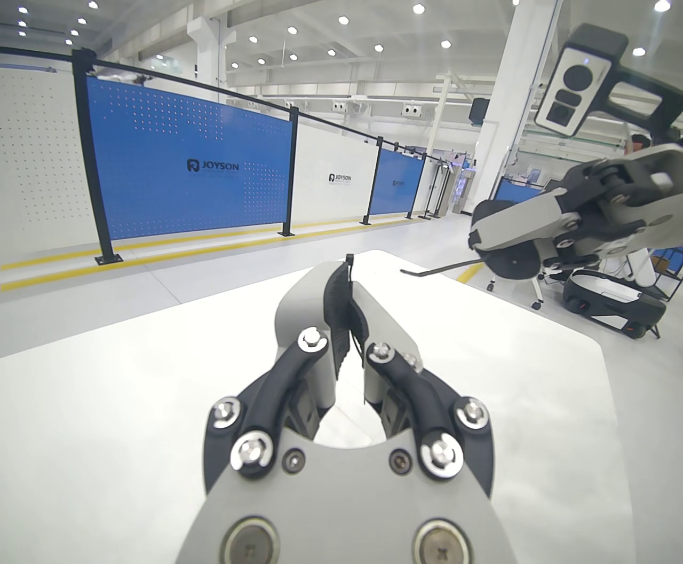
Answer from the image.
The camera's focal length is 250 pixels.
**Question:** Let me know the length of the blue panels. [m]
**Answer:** I'd say 1.39 metres.

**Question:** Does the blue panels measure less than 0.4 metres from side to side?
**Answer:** No.

